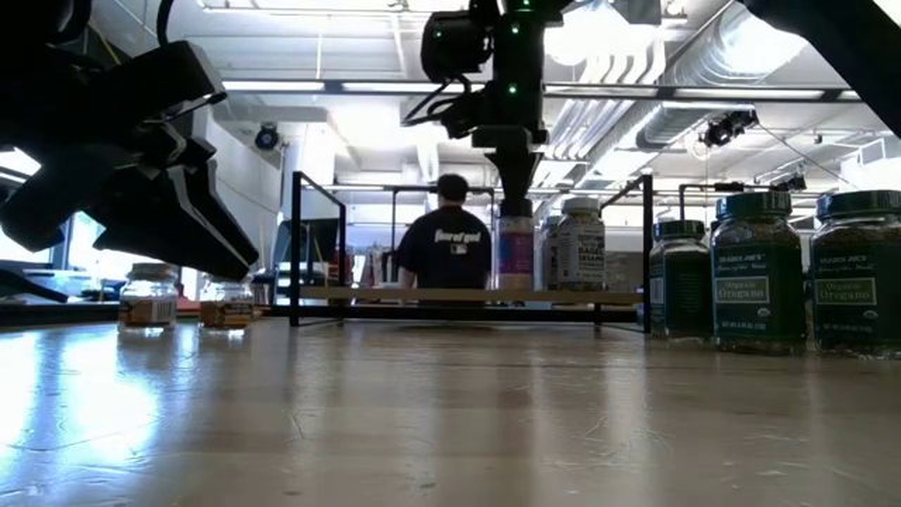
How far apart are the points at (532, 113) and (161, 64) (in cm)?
35.0
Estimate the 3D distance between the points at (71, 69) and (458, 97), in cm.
33.0
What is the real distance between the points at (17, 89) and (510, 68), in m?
0.392
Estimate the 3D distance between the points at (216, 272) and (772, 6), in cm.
54.5
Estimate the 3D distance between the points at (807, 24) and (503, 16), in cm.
30.2
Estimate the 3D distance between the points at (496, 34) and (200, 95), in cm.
32.7
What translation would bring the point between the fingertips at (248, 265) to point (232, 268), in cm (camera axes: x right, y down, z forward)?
0.0, 0.1, -2.3
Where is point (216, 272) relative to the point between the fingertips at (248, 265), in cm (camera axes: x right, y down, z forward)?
-0.9, 0.4, -2.6
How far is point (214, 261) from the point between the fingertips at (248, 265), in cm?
3.1
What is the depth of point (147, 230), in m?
0.266
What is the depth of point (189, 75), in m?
0.257
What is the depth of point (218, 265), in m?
0.285
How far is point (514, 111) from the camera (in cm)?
49.1
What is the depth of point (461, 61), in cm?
50.1
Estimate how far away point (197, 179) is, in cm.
31.4
